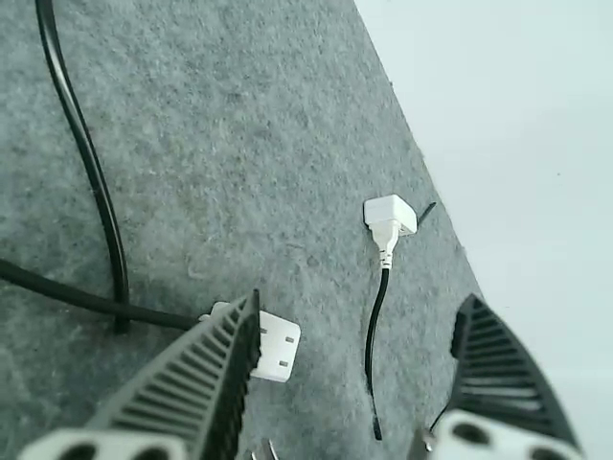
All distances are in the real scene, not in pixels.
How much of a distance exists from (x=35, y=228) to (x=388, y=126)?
0.342 m

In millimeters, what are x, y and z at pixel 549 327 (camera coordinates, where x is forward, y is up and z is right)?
(630, -140, 356)

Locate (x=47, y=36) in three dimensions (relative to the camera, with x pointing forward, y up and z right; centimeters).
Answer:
(15.0, 6.7, -8.9)

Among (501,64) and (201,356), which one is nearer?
(201,356)

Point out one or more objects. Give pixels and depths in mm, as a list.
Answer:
- outlet socket [273,348]: 208 mm
- white connector [390,217]: 338 mm

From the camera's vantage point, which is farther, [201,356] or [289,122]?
[289,122]

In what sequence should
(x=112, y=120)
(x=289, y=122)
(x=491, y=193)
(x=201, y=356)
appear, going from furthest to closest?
(x=491, y=193) > (x=289, y=122) > (x=112, y=120) > (x=201, y=356)

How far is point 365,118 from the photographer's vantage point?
0.382 meters

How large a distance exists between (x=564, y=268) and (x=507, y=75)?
274 mm

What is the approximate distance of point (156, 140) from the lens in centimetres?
19.1

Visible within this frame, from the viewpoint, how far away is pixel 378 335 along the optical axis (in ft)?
1.131

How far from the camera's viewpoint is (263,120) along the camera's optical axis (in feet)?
0.851

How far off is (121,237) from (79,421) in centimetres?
6.7

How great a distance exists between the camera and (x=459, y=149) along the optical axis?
0.474 meters

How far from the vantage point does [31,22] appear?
0.501 ft

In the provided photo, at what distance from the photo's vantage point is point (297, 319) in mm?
257

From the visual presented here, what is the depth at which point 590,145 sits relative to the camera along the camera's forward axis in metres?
0.422
